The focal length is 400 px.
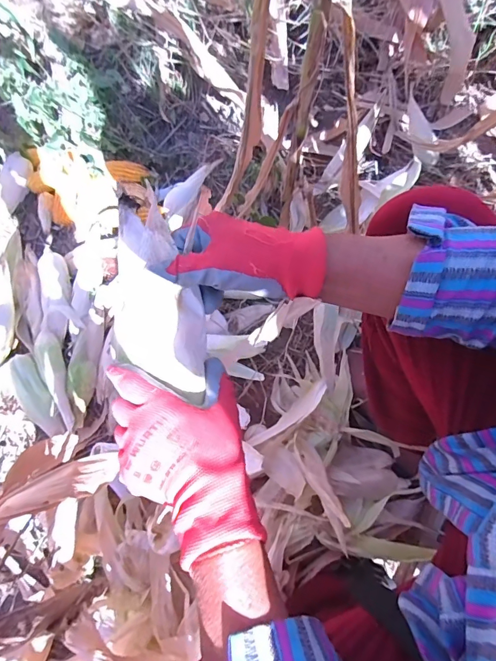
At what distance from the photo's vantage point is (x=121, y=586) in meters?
0.553

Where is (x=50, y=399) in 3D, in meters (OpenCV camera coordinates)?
(-0.355, 0.125, 0.709)

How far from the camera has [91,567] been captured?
0.688 metres

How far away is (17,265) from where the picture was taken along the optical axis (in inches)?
33.62

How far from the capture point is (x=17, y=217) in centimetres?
100.4

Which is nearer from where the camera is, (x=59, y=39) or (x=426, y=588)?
(x=426, y=588)

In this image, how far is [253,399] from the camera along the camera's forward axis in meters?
0.731

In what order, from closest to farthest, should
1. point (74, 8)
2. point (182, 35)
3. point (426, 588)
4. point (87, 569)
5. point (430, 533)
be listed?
point (426, 588)
point (430, 533)
point (87, 569)
point (182, 35)
point (74, 8)

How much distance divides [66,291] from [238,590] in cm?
71.6

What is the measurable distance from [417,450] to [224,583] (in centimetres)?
45.3

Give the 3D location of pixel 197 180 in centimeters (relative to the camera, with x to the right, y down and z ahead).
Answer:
(-10.4, -30.8, 81.4)

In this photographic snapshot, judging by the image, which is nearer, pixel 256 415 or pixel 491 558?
pixel 491 558

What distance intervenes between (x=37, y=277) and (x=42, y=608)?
0.647 metres

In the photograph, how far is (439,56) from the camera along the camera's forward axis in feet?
2.829

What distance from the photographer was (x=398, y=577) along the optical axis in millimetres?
605

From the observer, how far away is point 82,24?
1.056 meters

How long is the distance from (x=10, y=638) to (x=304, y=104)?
2.028ft

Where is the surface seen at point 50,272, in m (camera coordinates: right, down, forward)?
(-0.418, -0.123, 0.835)

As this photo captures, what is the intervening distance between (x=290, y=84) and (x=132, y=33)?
380mm

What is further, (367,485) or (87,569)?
(87,569)

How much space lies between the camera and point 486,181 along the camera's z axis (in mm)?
829

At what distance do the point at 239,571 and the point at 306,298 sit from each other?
20.7 cm

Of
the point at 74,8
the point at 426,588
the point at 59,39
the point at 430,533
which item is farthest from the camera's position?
the point at 74,8
